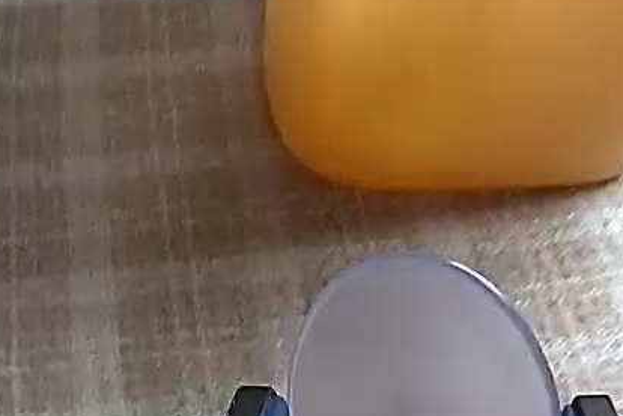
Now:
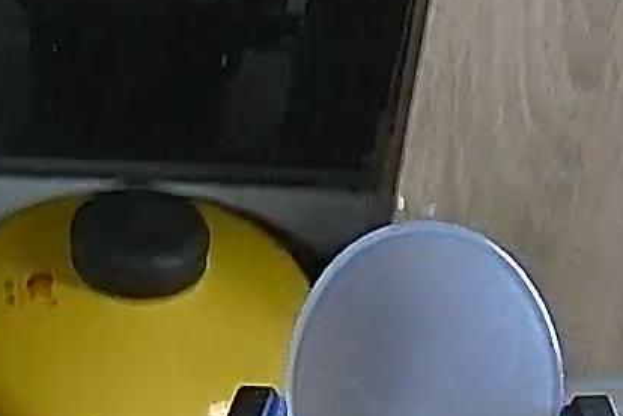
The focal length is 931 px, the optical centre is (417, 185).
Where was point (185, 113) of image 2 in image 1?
out of view
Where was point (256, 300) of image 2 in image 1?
out of view
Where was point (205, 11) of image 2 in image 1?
out of view
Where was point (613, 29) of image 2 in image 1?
out of view
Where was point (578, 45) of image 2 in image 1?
out of view
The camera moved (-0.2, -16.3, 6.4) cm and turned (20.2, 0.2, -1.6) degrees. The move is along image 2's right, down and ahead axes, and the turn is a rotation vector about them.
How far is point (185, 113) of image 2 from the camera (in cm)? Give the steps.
Same point in image 1: out of view, so can't triangulate
Depth ≈ 48.2 cm
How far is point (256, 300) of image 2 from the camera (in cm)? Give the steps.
Same point in image 1: out of view, so can't triangulate
Depth ≈ 32.9 cm
